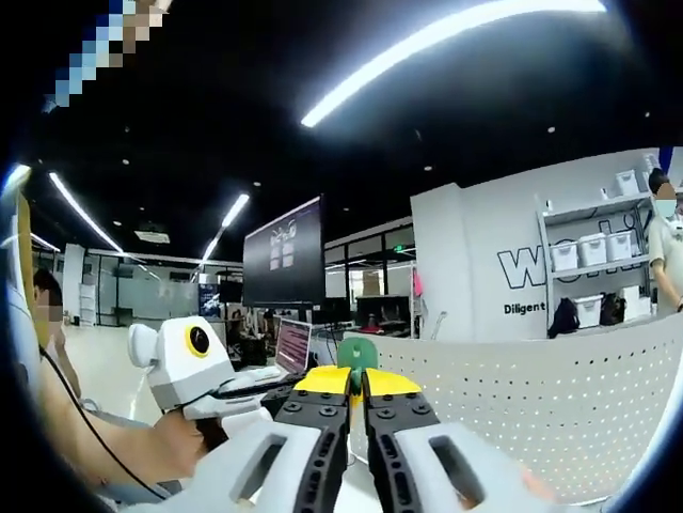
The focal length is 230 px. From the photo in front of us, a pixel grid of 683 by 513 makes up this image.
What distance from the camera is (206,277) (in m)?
5.301

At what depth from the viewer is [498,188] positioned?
2.371 meters

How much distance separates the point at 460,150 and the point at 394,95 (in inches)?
41.00

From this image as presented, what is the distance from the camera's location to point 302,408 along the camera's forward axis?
0.064 m

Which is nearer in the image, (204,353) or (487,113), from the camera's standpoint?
(204,353)

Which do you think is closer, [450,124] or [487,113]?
[487,113]

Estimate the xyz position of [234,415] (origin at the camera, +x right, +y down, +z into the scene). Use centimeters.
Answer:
(-6.9, 8.8, 9.5)

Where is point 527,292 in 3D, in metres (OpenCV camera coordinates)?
(2.019, 0.337, 2.041)

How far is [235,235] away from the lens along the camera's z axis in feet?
14.586

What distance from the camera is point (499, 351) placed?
257mm

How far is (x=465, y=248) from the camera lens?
2.506m

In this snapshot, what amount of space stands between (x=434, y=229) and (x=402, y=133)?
136.1 centimetres

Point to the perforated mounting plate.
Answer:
(534, 410)

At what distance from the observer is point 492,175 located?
2.394 m

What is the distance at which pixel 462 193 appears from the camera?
109.00 inches

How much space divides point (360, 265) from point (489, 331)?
294.2 cm

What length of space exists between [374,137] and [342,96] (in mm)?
815

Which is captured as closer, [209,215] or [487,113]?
[487,113]
